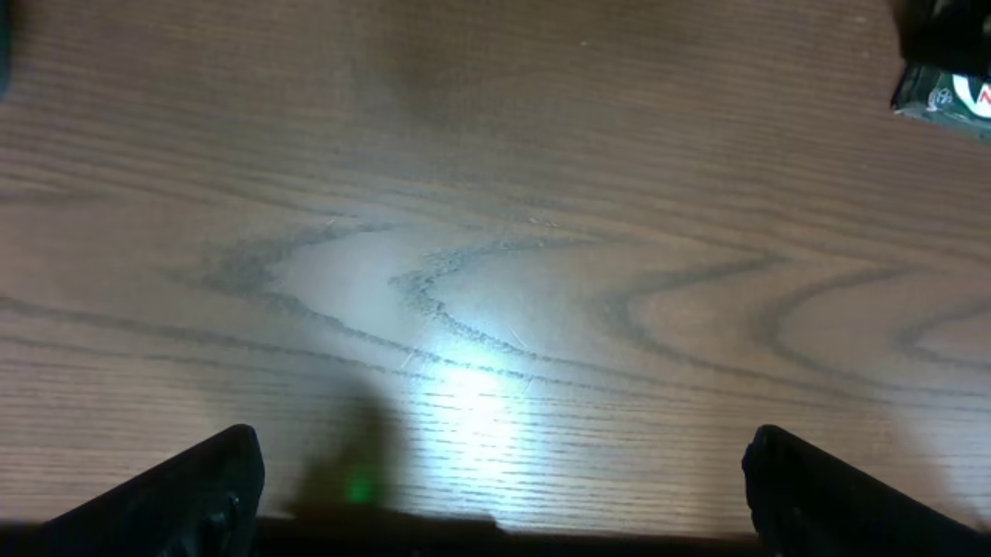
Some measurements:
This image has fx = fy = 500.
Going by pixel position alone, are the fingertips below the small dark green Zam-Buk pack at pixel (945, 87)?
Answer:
Yes.
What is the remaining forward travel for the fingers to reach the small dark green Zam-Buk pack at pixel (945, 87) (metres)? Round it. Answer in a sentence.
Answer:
The axial distance from the jaws to the small dark green Zam-Buk pack at pixel (945, 87) is 0.20m.
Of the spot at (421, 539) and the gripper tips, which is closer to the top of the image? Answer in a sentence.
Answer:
The gripper tips are nearer the top of the image than the spot at (421, 539).
